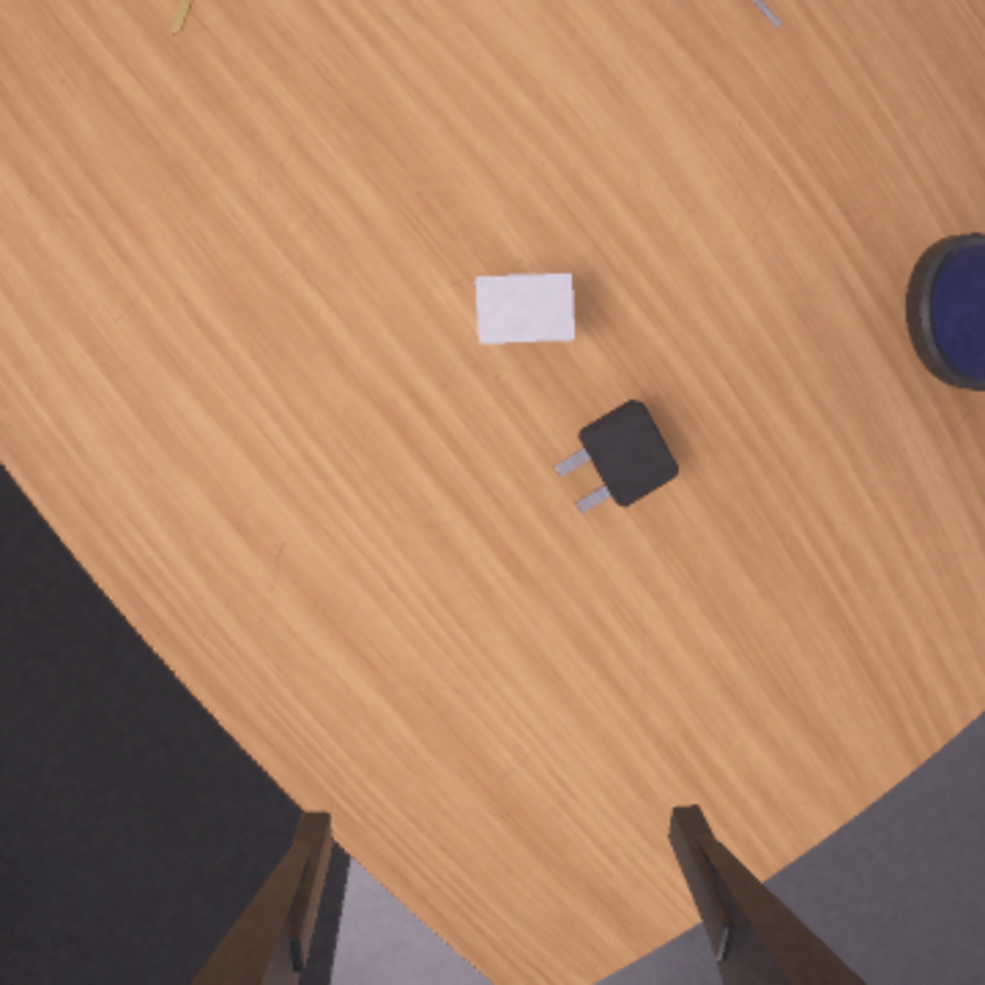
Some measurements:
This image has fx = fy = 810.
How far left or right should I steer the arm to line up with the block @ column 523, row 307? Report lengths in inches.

0.9in right or so.

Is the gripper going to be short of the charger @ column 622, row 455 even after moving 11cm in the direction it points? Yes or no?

yes

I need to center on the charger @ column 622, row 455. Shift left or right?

Right for the charger @ column 622, row 455.

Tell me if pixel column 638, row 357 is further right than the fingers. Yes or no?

yes

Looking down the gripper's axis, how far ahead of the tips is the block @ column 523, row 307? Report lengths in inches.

Close to 9.7in.

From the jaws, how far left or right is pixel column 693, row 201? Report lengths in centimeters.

Should be 11.5cm right.

